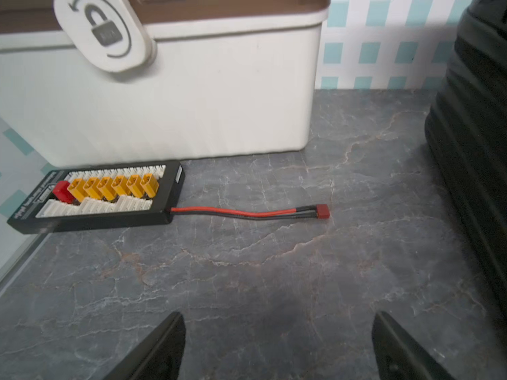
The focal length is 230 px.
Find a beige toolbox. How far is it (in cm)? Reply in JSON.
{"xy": [194, 105], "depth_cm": 21.6}
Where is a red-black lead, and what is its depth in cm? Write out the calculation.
Pixel: (250, 213)
Edges: (171, 213), (329, 211)
Size in the image = √((329 − 171)² + (213 − 211)²) = 158 px
Physical size ≈ 14.8 cm
Distance = focal length × physical size ÷ size in the image = 230 × 14.8 ÷ 158 = 21.5 cm
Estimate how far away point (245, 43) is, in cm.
17.9
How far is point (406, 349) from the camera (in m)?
0.07
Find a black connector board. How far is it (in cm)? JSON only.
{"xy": [99, 196], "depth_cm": 22.0}
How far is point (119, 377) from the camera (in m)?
0.06
